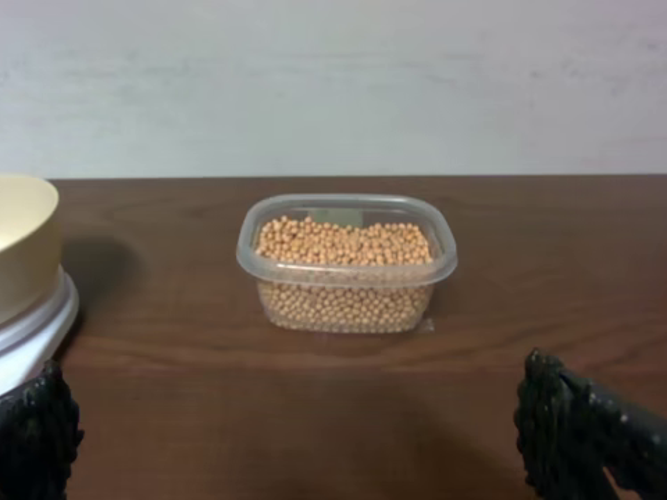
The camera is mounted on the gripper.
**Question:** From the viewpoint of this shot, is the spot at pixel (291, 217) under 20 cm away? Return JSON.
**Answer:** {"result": false}

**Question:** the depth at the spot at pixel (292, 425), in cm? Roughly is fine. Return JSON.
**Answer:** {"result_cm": 28}

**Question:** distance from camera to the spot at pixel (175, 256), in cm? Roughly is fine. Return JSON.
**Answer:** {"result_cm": 44}

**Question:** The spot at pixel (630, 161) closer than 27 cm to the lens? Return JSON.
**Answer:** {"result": false}

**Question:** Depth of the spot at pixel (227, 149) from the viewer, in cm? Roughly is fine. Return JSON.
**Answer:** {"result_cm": 59}

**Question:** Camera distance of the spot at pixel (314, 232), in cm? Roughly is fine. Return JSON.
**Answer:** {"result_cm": 39}

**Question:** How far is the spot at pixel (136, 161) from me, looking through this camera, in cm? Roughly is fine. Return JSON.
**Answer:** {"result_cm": 59}

